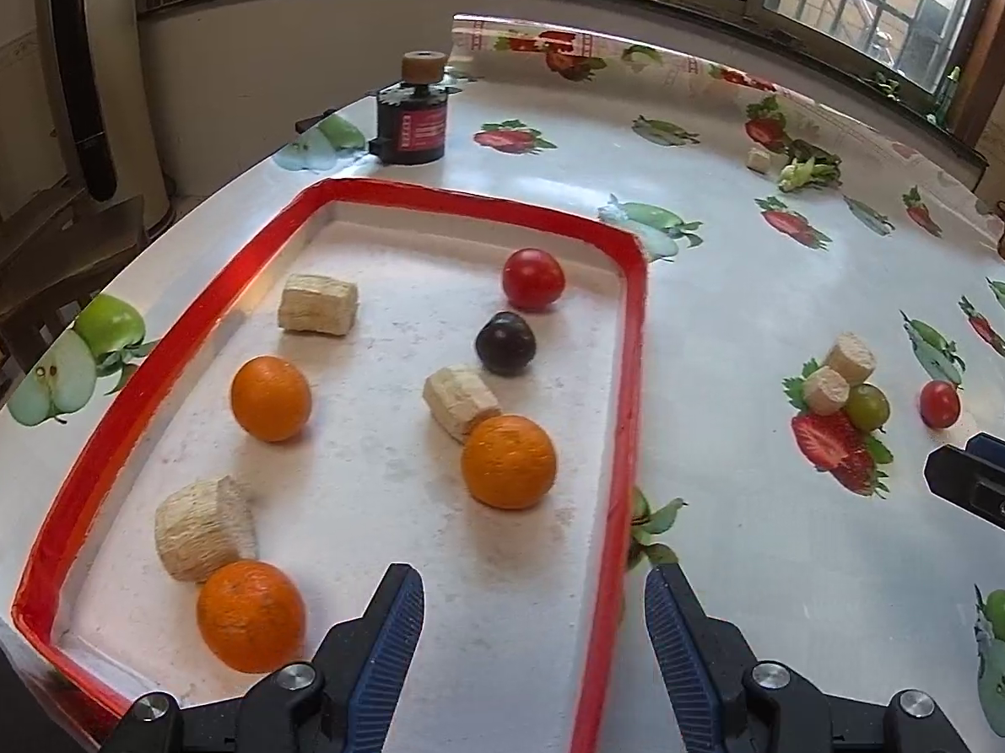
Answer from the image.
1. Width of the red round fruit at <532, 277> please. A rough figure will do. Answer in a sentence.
The red round fruit at <532, 277> is roughly 3 centimeters across.
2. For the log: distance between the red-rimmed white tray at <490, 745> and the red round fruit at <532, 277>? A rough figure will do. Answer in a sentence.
The estimated distance from the red round fruit at <532, 277> to the red-rimmed white tray at <490, 745> is 21 centimeters.
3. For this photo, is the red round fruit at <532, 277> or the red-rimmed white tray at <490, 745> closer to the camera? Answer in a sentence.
Measured from the camera, the closer of the red round fruit at <532, 277> and the red-rimmed white tray at <490, 745> is the red-rimmed white tray.
